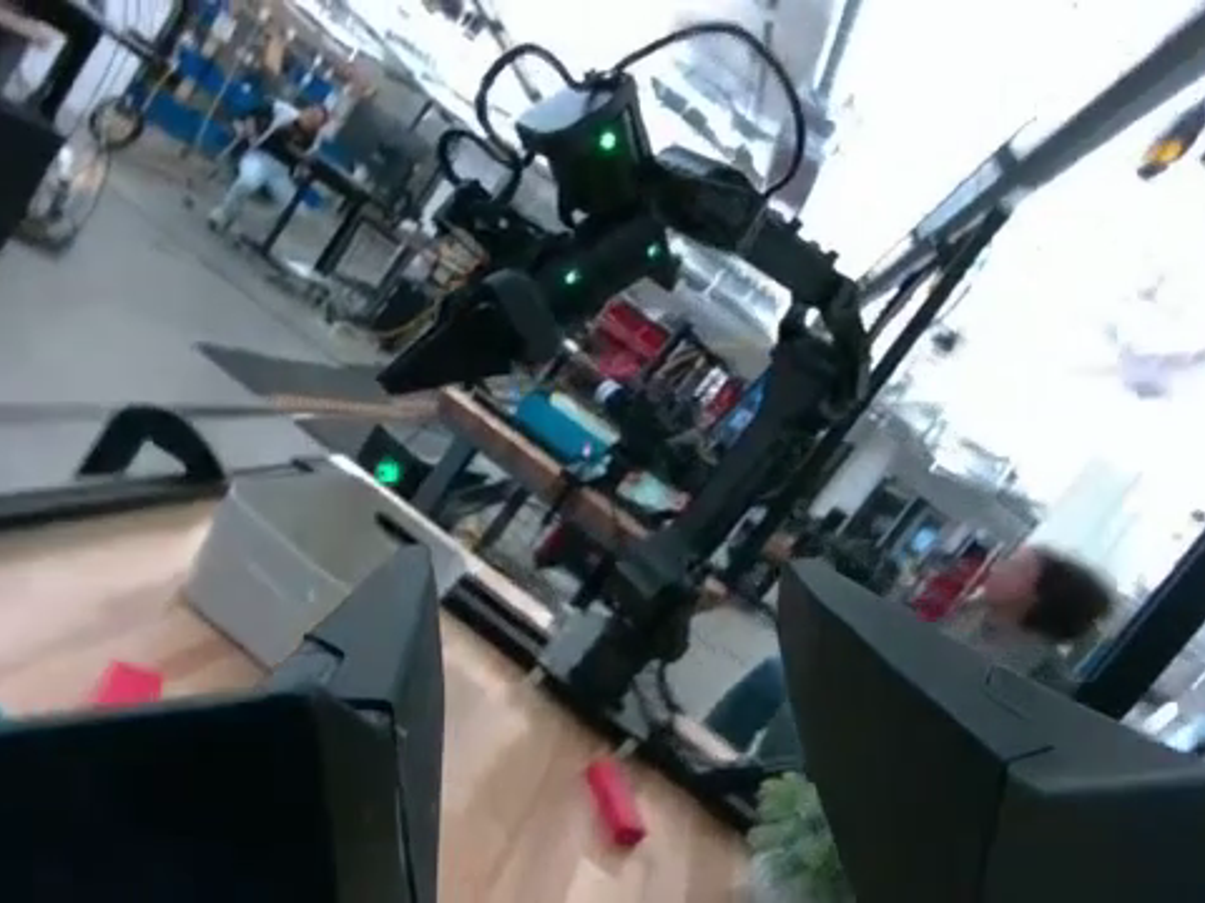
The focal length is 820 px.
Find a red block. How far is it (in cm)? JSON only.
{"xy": [608, 786], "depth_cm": 66.0}
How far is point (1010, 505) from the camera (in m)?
3.61
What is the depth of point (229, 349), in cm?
399.9
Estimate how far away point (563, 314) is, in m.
0.52
